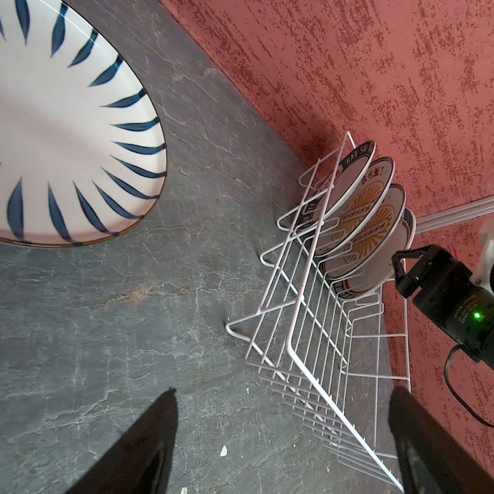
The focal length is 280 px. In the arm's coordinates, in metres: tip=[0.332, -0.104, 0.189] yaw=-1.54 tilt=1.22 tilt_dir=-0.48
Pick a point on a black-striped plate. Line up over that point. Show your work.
Black-striped plate: at (30, 146)
Where the gripper would land: (65, 407)
Error right in the picture ≈ -0.075 m
Error up in the picture ≈ 0.155 m
Picture right, in the arm's axes = (cos(yaw), sin(yaw)) = (cos(-1.54), sin(-1.54)) = (0.031, -1.000)
Picture up, in the arm's axes = (-sin(yaw), cos(yaw)) = (1.000, 0.031)
Move = error right * picture right + error up * picture up = -0.075 * (0.031, -1.000) + 0.155 * (1.000, 0.031) = (0.153, 0.080) m
Target = tip + move = (0.332, -0.104) + (0.153, 0.080) = (0.485, -0.024) m
Length of the move = sqrt(0.153^2 + 0.080^2) = 0.173 m
Lined up before the move (within 0.02 m)? 0.173 >= 0.02, so no
